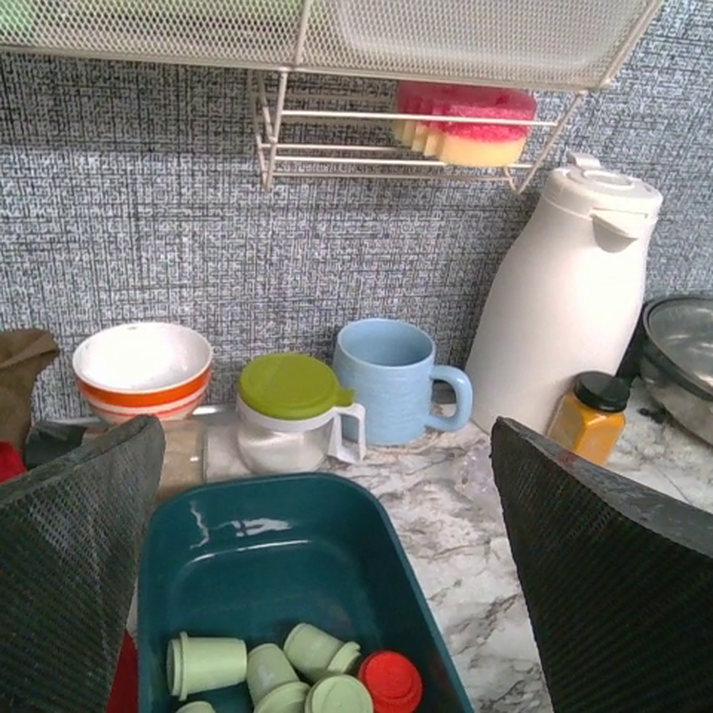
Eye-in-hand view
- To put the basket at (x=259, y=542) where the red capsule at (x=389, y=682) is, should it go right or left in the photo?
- right
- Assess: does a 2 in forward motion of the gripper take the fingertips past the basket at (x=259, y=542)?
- no
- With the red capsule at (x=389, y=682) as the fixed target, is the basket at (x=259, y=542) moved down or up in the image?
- down
